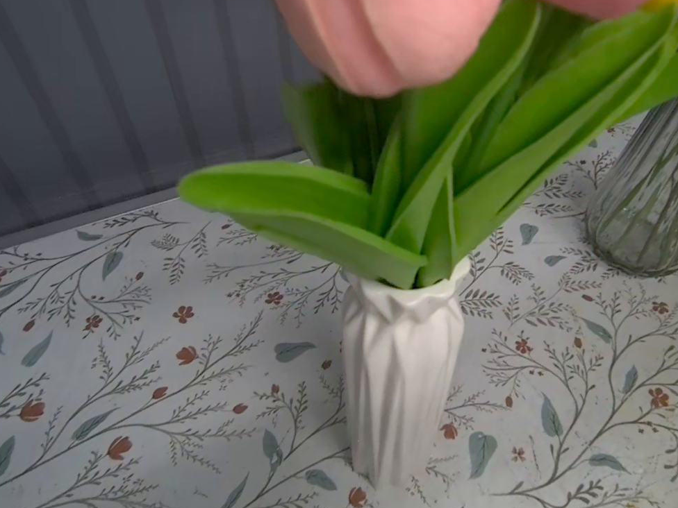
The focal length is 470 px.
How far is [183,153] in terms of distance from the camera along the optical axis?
1.728ft

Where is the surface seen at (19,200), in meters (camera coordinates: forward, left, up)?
(0.491, 0.303, 0.047)

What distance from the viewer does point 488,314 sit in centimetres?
38.6

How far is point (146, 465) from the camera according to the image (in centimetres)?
32.1

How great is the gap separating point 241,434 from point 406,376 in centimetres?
17.2

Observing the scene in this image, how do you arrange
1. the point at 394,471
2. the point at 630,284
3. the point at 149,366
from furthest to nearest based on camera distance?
the point at 630,284, the point at 149,366, the point at 394,471

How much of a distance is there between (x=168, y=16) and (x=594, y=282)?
44.4 cm

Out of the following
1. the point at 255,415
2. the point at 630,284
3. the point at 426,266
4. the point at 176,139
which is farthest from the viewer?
the point at 176,139

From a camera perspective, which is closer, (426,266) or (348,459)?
(426,266)

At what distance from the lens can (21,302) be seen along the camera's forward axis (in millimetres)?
421

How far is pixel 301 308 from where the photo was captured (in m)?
0.401

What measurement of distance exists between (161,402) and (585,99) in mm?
334

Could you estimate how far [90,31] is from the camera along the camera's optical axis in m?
0.427

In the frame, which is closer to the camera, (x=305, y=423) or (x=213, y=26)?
(x=305, y=423)

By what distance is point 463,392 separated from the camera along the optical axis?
0.341m

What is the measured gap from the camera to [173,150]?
1.705 feet

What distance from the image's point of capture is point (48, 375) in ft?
1.219

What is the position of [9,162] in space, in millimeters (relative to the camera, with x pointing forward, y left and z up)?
(465, 295, 77)

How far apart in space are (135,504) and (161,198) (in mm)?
286

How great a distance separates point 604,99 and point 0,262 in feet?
1.646

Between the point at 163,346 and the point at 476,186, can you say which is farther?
the point at 163,346

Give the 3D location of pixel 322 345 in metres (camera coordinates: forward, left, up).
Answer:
(0.376, 0.011, -0.070)

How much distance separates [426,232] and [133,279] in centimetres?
35.3
